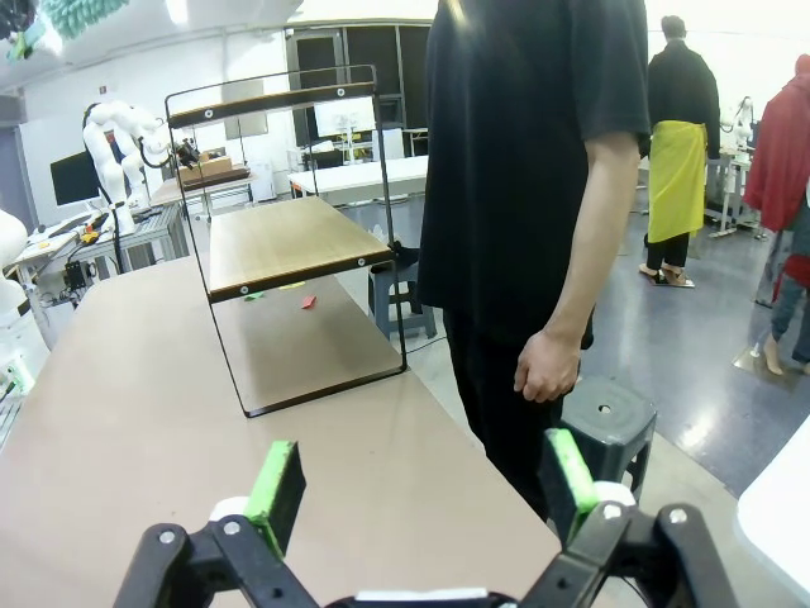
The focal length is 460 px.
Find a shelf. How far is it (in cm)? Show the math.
Position in the image: (284, 240)
Endpoints: (208, 260), (358, 225)
Apparent size = √((358 - 208)² + (260 - 225)²) = 154 px
Physical size ≈ 20.4 cm
Depth = focal length · physical size / apparent size = 460 · 20.4 / 154 = 60.9 cm
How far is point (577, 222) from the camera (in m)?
0.509
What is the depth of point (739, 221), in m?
4.105
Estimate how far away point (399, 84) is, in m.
7.249
